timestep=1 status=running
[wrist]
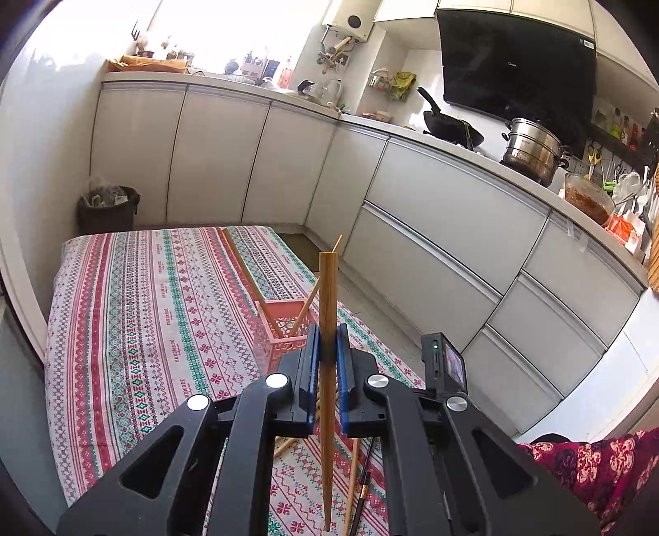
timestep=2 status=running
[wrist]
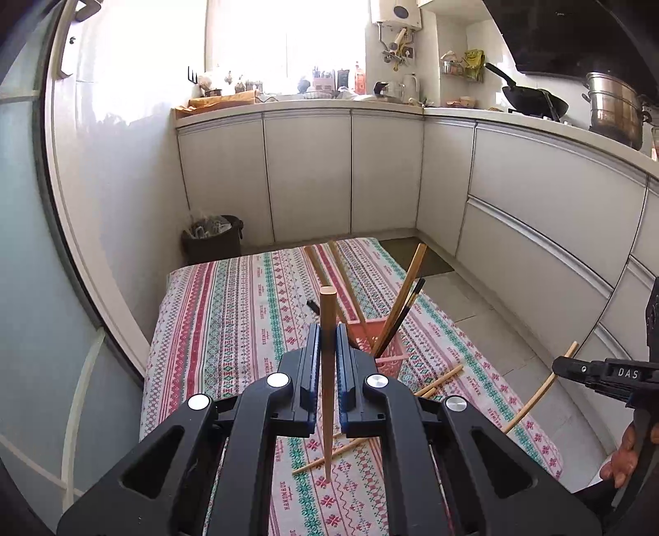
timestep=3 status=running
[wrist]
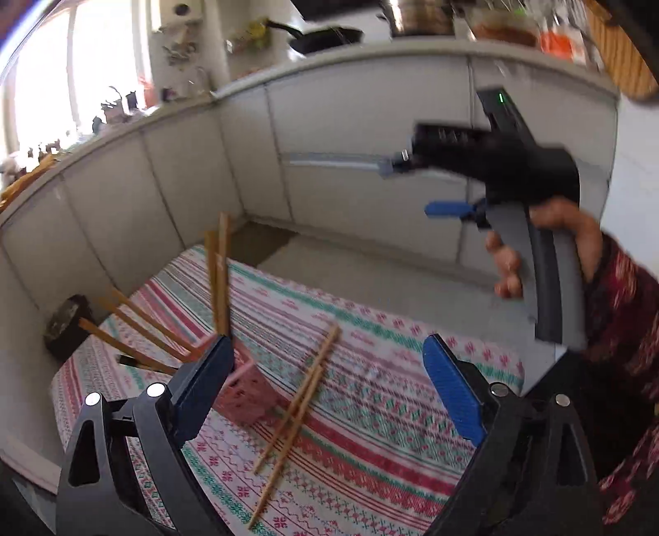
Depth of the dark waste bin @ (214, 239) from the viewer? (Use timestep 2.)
Roughly 0.912 metres from the viewpoint.
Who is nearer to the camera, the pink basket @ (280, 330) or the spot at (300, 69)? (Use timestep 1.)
The pink basket @ (280, 330), it seems.
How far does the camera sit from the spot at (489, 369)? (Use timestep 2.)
I'd estimate 0.362 metres.
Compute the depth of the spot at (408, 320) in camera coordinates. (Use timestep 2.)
About 0.486 metres from the camera.
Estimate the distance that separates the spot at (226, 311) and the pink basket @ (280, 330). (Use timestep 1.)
Approximately 0.146 metres.
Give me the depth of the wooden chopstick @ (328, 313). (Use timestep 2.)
It's about 0.114 metres away.
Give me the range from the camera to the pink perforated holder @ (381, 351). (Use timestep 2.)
0.330 metres or so.
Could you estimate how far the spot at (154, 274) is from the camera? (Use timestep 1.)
I'd estimate 0.426 metres.
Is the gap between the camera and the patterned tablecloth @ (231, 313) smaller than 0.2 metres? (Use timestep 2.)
no
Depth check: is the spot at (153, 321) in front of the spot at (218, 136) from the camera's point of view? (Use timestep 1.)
yes
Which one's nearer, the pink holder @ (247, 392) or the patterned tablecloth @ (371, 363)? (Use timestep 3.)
The pink holder is closer to the camera.
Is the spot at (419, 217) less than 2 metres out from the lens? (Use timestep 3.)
yes
